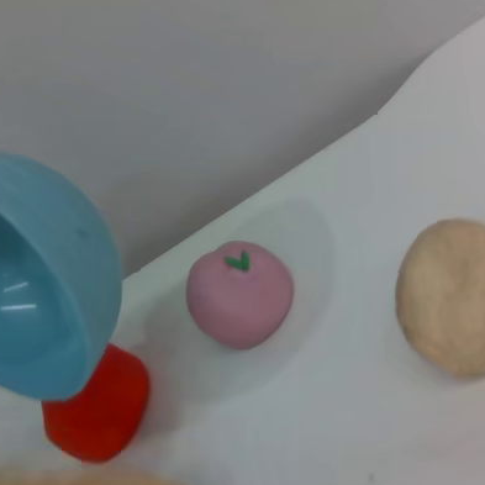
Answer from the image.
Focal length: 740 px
How wide does the hand have to open to take the pink fruit (metres)? Number only.
Answer:
0.066
